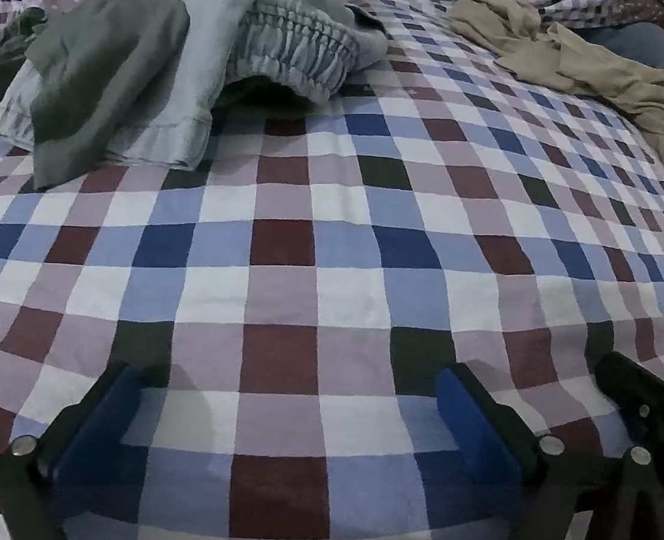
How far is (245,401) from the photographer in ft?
0.338

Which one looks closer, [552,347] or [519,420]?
[519,420]

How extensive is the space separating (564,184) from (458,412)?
0.191m

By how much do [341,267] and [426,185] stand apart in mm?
71

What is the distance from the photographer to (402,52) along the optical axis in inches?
11.86

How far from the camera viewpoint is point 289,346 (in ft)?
0.383

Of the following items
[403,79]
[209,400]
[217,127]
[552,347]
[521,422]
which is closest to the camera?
[521,422]

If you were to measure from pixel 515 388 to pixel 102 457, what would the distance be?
0.447 ft

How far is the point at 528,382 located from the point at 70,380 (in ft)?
0.540

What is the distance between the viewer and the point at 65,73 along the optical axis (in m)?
0.157

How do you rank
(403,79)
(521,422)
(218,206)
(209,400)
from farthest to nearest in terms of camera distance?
(403,79) > (218,206) > (209,400) > (521,422)

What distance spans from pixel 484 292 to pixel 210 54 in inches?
6.58

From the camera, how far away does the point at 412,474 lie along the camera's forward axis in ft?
0.311

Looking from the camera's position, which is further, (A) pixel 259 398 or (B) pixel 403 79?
(B) pixel 403 79

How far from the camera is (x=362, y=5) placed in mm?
411

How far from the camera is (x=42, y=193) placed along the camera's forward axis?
156mm

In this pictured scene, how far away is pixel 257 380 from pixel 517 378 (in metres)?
0.094

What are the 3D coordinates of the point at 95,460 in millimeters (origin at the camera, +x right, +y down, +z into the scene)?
(-59, 50, 70)

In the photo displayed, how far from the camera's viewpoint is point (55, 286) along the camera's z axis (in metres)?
0.121

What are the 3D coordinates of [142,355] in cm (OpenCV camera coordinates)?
(-6.3, 2.9, 10.9)

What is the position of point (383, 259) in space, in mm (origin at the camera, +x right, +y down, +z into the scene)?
(20, -4, 143)

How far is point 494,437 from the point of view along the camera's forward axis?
7.8 cm
